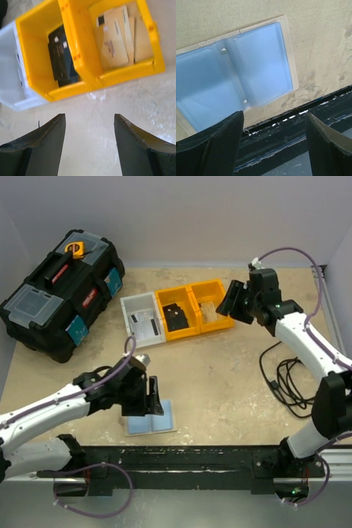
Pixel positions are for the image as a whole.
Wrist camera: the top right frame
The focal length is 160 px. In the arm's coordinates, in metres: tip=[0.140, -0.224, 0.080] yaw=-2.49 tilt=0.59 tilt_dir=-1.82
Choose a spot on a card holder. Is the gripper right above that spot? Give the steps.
Card holder: pixel (223, 74)
Where the gripper would land: (251, 87)
Gap right in the image ≈ -0.031 m
Gap up in the image ≈ 0.021 m
Image right, in the arm's axes = (cos(yaw), sin(yaw)) = (cos(-2.49), sin(-2.49)) = (-0.795, -0.606)
Image up, in the arm's axes = (-sin(yaw), cos(yaw)) = (0.606, -0.795)
Move = gap right · image right + gap up · image up = -0.031 · (-0.795, -0.606) + 0.021 · (0.606, -0.795) = (0.037, 0.002) m
Goal = tip + move = (0.140, -0.224) + (0.037, 0.002) = (0.177, -0.222) m
Distance to move = √(0.037² + 0.002²) = 0.037 m
Lined up (within 0.02 m)? 0.037 ≥ 0.02, so no
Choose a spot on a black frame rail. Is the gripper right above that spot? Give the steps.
Black frame rail: pixel (344, 110)
Where the gripper would land: (251, 87)
Gap right in the image ≈ 0.197 m
Gap up in the image ≈ -0.101 m
Image right, in the arm's axes = (cos(yaw), sin(yaw)) = (cos(-2.49), sin(-2.49)) = (-0.795, -0.606)
Image up, in the arm's axes = (-sin(yaw), cos(yaw)) = (0.606, -0.795)
Move = gap right · image right + gap up · image up = 0.197 · (-0.795, -0.606) + (-0.101) · (0.606, -0.795) = (-0.218, -0.039) m
Goal = tip + move = (0.140, -0.224) + (-0.218, -0.039) = (-0.078, -0.263) m
Distance to move = √((-0.218)² + (-0.039)²) = 0.221 m
Lined up (within 0.02 m)? 0.221 ≥ 0.02, so no
